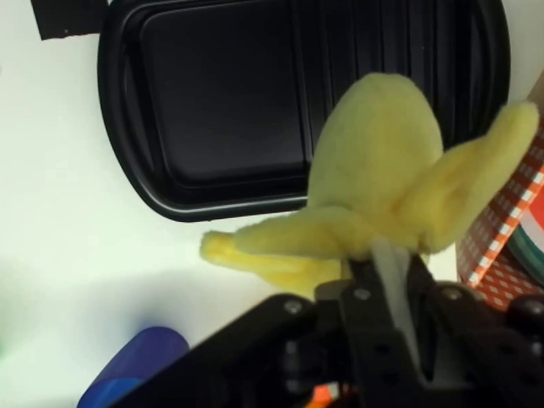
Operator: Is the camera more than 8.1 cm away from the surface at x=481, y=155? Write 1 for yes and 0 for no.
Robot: 1
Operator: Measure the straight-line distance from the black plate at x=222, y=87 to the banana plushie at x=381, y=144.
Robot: 18.7 cm
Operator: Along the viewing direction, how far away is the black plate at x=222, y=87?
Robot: 34.1 cm or so.
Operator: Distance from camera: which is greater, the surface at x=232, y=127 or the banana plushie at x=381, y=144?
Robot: The farther one is the surface at x=232, y=127.
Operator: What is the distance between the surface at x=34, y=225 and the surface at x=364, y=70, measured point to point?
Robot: That's roughly 27.4 cm.
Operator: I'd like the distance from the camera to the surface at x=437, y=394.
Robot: That's 9.2 cm.
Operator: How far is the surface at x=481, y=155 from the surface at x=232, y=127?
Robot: Around 21.9 cm, point to point.
